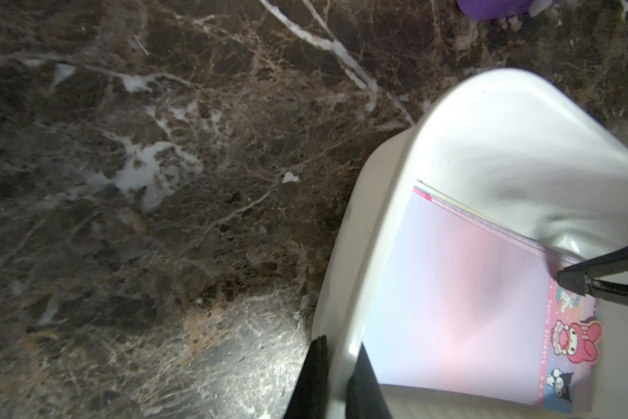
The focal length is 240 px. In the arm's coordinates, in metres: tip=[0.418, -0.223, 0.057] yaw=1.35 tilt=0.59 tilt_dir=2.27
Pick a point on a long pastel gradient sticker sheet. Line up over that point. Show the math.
Long pastel gradient sticker sheet: pixel (466, 332)
Where the gripper would land: (303, 308)
Offset right in the image ≈ 0.098 m
Offset up in the image ≈ -0.021 m
Image right, in the arm's axes = (cos(yaw), sin(yaw)) = (cos(1.35), sin(1.35)) = (0.219, 0.976)
Image up, in the arm's axes = (-sin(yaw), cos(yaw)) = (-0.976, 0.219)
Move = offset right × image right + offset up × image up = 0.098 × (0.219, 0.976) + (-0.021) × (-0.976, 0.219) = (0.042, 0.091) m
Goal = tip + move = (0.418, -0.223) + (0.042, 0.091) = (0.460, -0.132) m
Distance to move = √(0.042² + 0.091²) = 0.100 m
Lined up before moving (within 0.02 m)? 0.100 ≥ 0.02, so no
